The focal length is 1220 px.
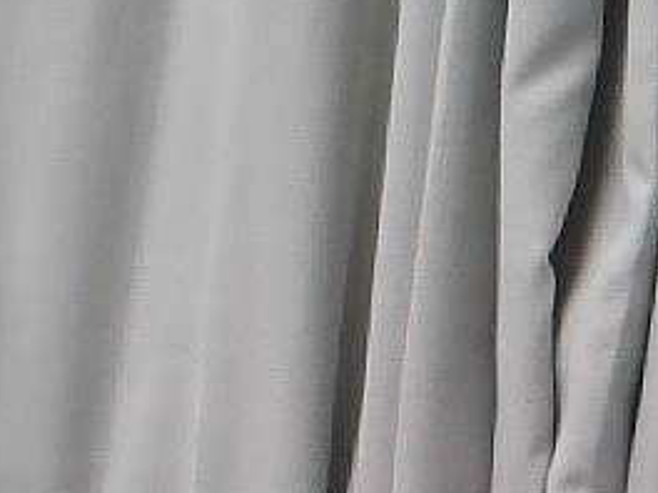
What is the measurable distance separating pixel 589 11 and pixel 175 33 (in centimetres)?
31.0

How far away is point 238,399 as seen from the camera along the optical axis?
74.2cm

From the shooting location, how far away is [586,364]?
583mm

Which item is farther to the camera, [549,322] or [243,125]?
[243,125]

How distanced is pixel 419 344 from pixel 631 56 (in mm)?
187

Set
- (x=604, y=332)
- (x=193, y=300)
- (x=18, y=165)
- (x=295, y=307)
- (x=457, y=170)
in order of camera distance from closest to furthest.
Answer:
(x=604, y=332)
(x=457, y=170)
(x=295, y=307)
(x=193, y=300)
(x=18, y=165)

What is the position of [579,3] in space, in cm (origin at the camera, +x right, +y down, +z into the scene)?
(12.5, -12.2, 60.5)

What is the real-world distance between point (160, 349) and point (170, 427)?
0.166 ft

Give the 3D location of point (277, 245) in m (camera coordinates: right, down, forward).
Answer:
(-0.029, -0.001, 0.724)

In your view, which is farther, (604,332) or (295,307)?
(295,307)

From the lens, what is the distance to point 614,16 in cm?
61.6

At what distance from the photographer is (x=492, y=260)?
0.65 meters

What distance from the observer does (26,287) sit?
84.9 cm

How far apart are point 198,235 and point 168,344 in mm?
78

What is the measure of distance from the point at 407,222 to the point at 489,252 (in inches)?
1.89

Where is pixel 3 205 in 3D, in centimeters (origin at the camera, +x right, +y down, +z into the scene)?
(-21.1, -2.7, 85.4)

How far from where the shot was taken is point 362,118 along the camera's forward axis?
0.73m

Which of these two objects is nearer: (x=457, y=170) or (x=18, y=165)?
(x=457, y=170)

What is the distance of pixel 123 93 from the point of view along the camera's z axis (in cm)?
83.1

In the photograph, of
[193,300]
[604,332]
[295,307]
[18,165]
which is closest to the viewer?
[604,332]

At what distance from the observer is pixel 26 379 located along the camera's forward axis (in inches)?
33.66

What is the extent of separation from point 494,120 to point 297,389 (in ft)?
0.66

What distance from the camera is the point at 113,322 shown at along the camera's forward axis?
0.84 metres
